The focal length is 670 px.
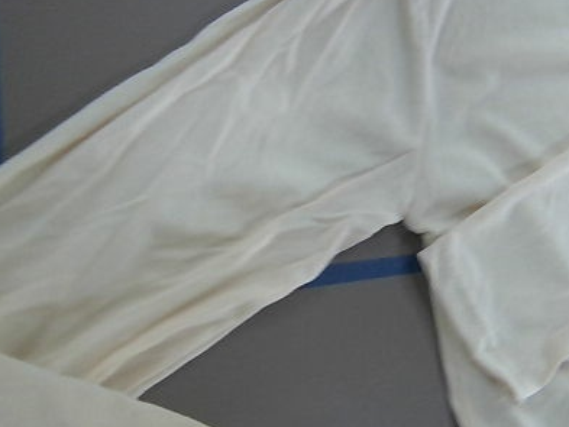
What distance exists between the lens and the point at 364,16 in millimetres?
353

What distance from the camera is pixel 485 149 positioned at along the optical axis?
14.59 inches

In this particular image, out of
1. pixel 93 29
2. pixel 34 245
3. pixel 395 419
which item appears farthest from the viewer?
pixel 395 419

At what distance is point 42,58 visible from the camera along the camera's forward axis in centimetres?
29.3

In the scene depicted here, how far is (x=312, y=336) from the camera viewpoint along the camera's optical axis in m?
0.323

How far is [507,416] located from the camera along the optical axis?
0.356 m

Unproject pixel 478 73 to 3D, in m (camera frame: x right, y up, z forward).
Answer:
(0.110, 0.079, 0.376)

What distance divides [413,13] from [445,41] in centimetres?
2.4

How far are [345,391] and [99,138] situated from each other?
0.165 m

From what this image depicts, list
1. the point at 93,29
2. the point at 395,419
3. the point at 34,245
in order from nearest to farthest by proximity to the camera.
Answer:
the point at 34,245 < the point at 93,29 < the point at 395,419

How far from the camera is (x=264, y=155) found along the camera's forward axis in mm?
325

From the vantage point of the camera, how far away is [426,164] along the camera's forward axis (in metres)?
0.356

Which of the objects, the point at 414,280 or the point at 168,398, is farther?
the point at 414,280

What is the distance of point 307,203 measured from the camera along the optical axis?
0.329m

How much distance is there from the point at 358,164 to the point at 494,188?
84mm

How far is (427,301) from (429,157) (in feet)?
0.253

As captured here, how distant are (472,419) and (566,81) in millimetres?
208

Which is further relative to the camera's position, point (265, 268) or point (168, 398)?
point (265, 268)

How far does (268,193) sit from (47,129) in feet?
0.331

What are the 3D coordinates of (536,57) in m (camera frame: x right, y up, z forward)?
(0.149, 0.093, 0.393)

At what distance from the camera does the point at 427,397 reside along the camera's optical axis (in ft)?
1.124

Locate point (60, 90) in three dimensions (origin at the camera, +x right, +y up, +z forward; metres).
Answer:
(-0.095, 0.052, 0.294)
